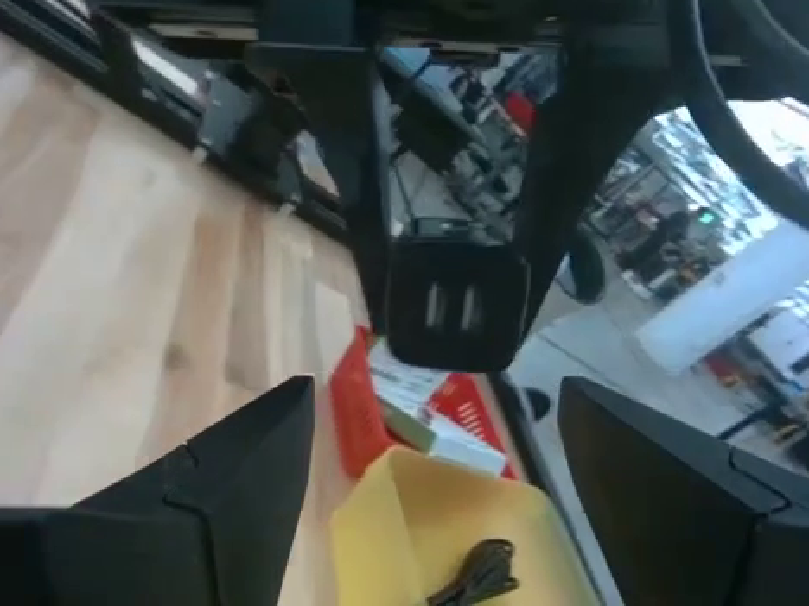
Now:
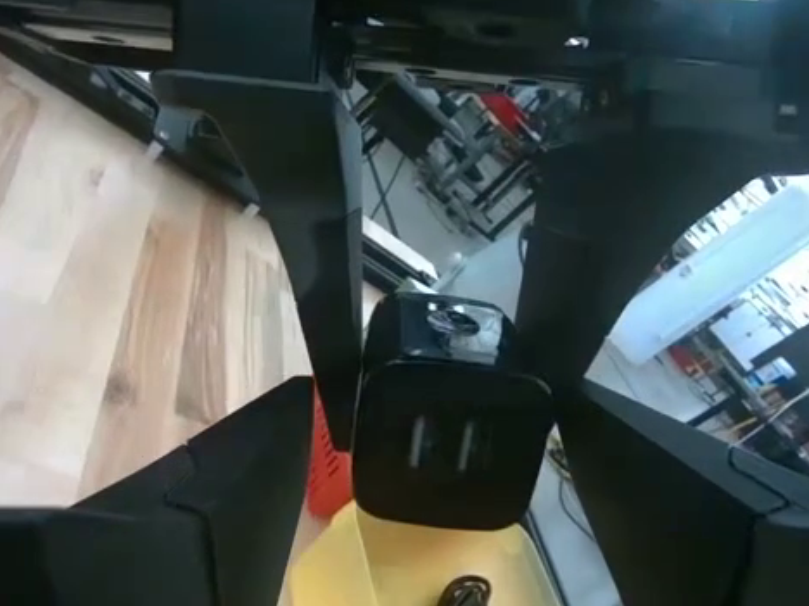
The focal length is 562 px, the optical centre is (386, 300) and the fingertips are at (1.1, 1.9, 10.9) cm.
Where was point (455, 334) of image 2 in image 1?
[457, 228]
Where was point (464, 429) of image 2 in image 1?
[466, 293]
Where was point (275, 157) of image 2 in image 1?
[330, 107]
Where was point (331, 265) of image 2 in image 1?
[369, 187]
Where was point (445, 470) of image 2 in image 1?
[452, 329]
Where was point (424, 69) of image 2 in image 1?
[432, 43]
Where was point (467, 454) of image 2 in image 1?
[469, 316]
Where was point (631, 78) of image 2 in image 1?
[580, 39]
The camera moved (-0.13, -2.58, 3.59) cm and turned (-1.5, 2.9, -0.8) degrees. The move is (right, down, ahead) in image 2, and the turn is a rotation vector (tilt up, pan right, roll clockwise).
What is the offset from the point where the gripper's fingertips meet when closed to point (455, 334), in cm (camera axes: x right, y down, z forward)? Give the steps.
In image 1: (457, 228)
Lens distortion: small
With the camera's turn undone = (457, 228) rotated by (1.5, -2.9, 0.8) degrees = (430, 214)
Disparity in y = 214 - 334 = -120 px
Pixels from centre = 214 - 300 = -86 px
Depth = (focal length * move down - pixels from centre * move ahead) / disparity = (562 * (-2.58) - (-86) * 3.59) / (-120) = (-1449.96 - (-308.74)) / (-120) = -1141.22 / (-120) = 9.5 cm
Right of the camera = (x - centre x) * depth / focal length = (455 - 386) * 9.5 / 562 = 1.2 cm
Down from the camera = (y - centre y) * depth / focal length = (334 - 300) * 9.5 / 562 = 0.6 cm
From the fingertips = (right, down, depth) - fingertips = (1.2, 0.6, 9.5) - (1.1, 1.9, 10.9) = (0.1, -1.3, -1.4) cm
Is that point where the fingertips would close? maybe
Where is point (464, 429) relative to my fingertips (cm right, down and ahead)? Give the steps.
In image 1: (466, 293)
Lens distortion: small
With the camera's turn undone = (466, 293) rotated by (1.5, -2.9, 0.8) degrees = (437, 279)
Disparity in y = 279 - 429 = -150 px
Pixels from centre = 279 - 300 = -21 px
Depth = (focal length * move down - pixels from centre * move ahead) / disparity = (562 * (-2.58) - (-21) * 3.59) / (-150) = (-1449.96 - (-75.39)) / (-150) = -1374.57 / (-150) = 9.2 cm
Right of the camera = (x - centre x) * depth / focal length = (464 - 386) * 9.2 / 562 = 1.3 cm
Down from the camera = (y - centre y) * depth / focal length = (429 - 300) * 9.2 / 562 = 2.1 cm
From the fingertips = (right, down, depth) - fingertips = (1.3, 2.1, 9.2) - (1.1, 1.9, 10.9) = (0.2, 0.2, -1.7) cm
Is that point where the fingertips would close? yes
